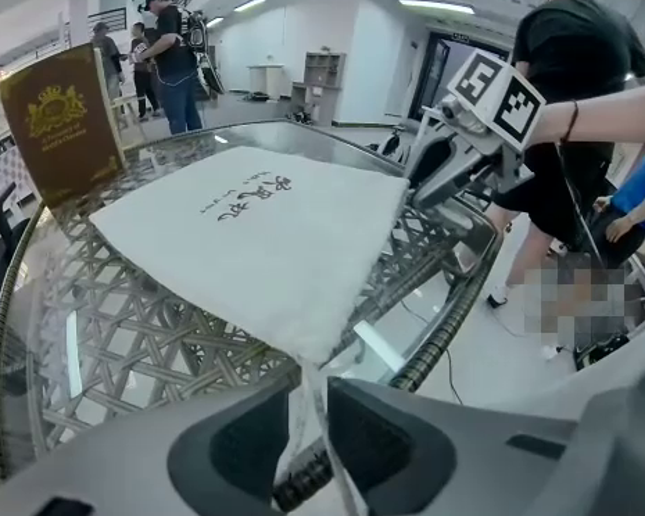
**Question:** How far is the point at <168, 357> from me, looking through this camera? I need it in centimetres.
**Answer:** 10.7

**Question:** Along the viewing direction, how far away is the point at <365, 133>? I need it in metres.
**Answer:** 3.675

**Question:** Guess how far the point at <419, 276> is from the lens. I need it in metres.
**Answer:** 0.193

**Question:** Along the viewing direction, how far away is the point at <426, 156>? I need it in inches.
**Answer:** 9.7

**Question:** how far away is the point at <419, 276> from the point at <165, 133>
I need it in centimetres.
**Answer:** 394.9

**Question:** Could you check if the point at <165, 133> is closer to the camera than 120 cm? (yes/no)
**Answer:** no

